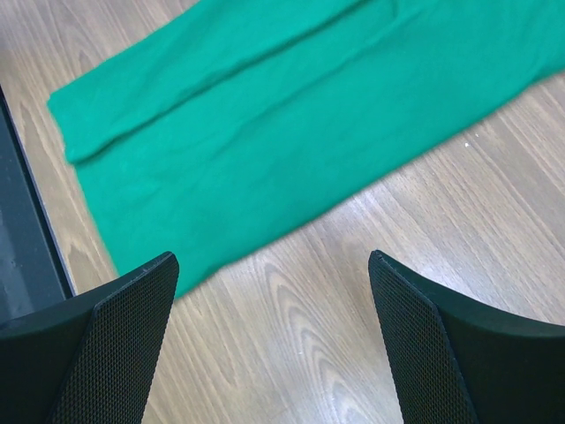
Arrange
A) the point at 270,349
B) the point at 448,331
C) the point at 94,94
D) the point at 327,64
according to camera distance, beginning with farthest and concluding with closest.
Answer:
the point at 94,94
the point at 327,64
the point at 270,349
the point at 448,331

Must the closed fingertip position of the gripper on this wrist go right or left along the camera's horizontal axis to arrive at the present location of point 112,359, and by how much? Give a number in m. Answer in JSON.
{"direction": "left", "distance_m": 0.041}

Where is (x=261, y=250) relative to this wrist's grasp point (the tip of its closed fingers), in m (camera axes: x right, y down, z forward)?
(-0.014, 0.012, 0.152)

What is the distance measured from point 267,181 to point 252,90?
8.9 centimetres

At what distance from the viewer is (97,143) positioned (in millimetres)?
356

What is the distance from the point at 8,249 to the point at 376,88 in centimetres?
40.9

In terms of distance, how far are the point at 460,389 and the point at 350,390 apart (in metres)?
0.219

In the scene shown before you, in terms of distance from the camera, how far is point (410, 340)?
101 millimetres

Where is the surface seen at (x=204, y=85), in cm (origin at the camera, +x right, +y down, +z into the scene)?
(-7.8, -12.5, 33.6)

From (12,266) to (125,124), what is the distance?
19.4cm

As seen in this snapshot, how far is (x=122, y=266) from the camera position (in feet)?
1.079

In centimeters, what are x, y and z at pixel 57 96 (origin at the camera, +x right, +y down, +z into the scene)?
(-25.2, -13.0, 38.1)

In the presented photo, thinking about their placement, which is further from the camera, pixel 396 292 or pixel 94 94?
pixel 94 94

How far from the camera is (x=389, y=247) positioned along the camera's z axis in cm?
27.6

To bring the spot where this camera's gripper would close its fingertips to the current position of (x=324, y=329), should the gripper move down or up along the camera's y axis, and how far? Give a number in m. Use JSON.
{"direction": "down", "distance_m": 0.074}

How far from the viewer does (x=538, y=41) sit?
265 mm

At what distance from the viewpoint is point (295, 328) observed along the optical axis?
28.4 cm

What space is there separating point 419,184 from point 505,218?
0.219ft

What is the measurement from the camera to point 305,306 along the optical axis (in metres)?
0.285

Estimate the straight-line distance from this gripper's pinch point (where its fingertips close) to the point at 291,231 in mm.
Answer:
148

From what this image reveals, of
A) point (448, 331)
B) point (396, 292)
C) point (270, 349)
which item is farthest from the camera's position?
point (270, 349)

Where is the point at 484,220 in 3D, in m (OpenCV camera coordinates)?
(0.152, 0.005, 0.262)

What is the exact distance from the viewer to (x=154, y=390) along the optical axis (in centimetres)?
30.5

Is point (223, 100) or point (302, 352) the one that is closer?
point (302, 352)

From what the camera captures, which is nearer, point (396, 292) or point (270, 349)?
point (396, 292)

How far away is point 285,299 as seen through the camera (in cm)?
28.9

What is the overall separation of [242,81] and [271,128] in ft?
0.189
